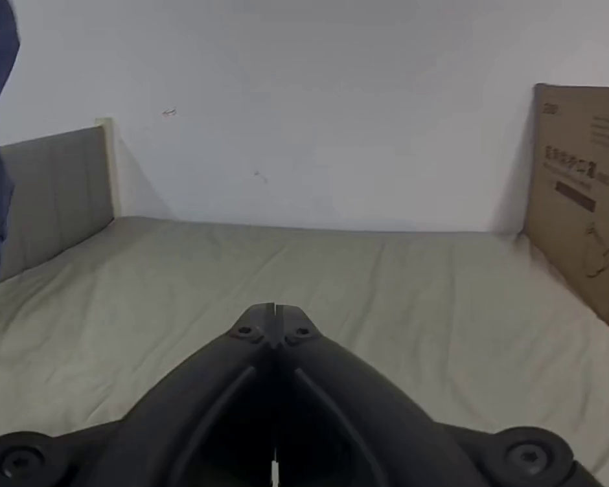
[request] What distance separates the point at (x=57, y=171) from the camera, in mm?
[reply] I'd say 964 millimeters.
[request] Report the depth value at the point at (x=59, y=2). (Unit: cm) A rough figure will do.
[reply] I'd estimate 105 centimeters.
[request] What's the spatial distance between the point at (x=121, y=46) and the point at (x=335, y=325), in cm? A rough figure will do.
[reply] That's roughly 119 centimeters.
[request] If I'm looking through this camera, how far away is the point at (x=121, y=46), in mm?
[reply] About 1099 millimeters.
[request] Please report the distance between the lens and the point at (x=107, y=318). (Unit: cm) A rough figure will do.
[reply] Looks like 72 centimeters.
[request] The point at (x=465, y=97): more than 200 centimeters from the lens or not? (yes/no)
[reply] No.
